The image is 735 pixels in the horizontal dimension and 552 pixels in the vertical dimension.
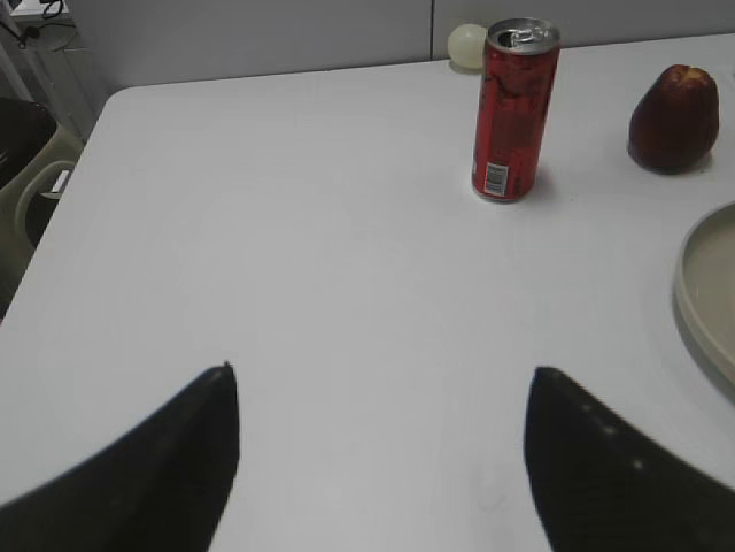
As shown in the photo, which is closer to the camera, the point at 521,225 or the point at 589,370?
the point at 589,370

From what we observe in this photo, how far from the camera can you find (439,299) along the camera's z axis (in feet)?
1.35

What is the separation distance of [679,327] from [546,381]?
0.33 m

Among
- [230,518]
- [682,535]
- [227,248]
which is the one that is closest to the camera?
[682,535]

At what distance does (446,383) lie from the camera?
1.196 ft

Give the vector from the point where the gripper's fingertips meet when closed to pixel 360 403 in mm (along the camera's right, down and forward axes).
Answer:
(-9, 58, 238)

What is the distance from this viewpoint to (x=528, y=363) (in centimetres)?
37.1

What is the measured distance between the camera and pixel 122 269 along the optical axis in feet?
1.47

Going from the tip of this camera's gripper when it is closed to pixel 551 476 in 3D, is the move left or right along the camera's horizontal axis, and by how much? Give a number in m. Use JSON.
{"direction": "right", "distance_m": 0.031}

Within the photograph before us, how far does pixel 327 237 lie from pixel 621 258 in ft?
0.75

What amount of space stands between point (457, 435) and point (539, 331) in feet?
0.32

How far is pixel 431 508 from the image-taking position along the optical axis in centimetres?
31.2

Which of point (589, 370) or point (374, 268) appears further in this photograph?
point (374, 268)

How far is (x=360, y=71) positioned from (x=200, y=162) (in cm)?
21.9

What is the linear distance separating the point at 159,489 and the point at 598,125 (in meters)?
0.56

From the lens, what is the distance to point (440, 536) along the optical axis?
302 mm

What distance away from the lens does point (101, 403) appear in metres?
0.37

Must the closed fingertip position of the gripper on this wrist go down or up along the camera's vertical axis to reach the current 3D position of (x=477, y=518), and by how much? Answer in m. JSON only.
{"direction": "down", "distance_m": 0.107}

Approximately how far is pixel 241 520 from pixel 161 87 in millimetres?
496

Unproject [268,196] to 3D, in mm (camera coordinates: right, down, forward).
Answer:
(-91, -57, 501)

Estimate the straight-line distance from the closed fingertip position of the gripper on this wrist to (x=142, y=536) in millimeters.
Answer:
56

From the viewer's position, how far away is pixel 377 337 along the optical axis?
391mm

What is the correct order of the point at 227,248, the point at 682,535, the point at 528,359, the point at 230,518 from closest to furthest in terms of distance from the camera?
the point at 682,535, the point at 230,518, the point at 528,359, the point at 227,248

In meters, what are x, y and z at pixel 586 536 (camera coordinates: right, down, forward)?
(0.035, 0.044, 0.091)

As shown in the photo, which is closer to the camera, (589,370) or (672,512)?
(672,512)

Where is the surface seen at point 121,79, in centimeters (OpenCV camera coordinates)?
(-28.2, -20.3, 64.2)

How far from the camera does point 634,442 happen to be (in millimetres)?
88
